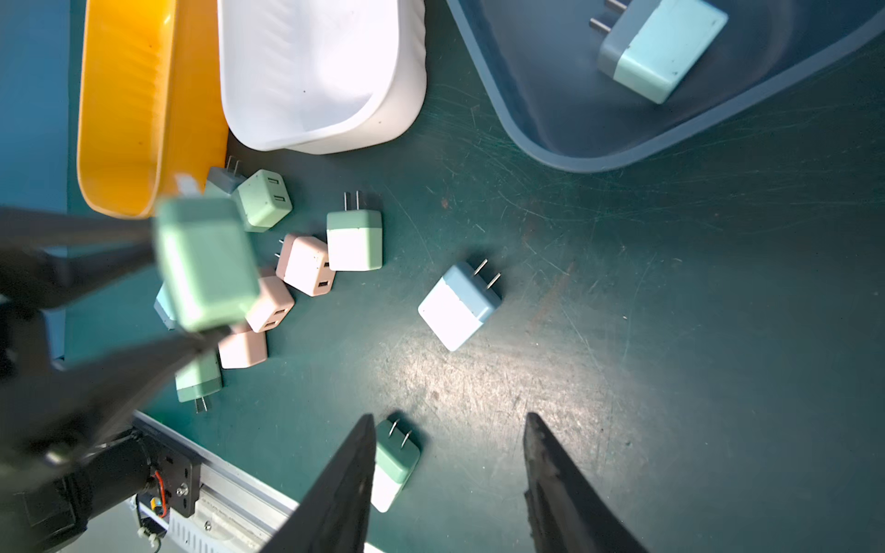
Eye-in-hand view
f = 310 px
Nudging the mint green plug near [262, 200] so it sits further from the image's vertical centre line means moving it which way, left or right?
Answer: left
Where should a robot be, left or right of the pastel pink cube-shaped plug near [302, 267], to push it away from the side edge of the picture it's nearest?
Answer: left
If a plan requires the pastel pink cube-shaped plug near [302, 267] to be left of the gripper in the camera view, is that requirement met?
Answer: yes
